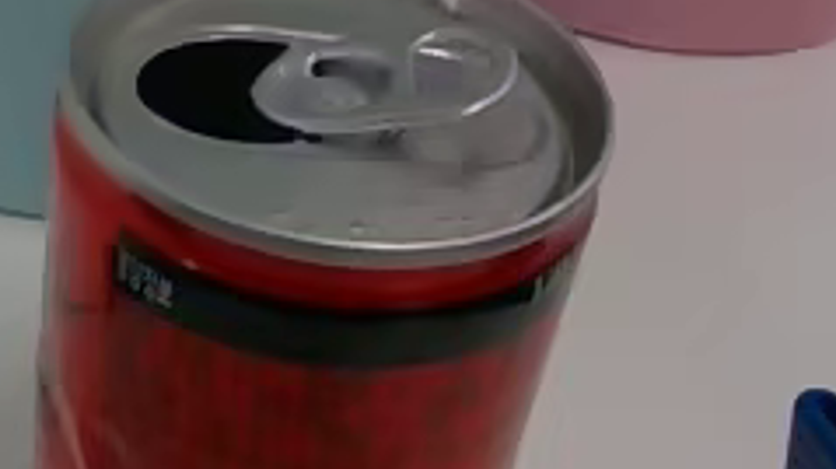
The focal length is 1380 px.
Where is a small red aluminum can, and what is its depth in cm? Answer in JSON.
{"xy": [316, 435], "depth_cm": 12.0}
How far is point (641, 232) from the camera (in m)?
0.284
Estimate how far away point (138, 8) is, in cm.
14.0
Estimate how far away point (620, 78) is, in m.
0.337
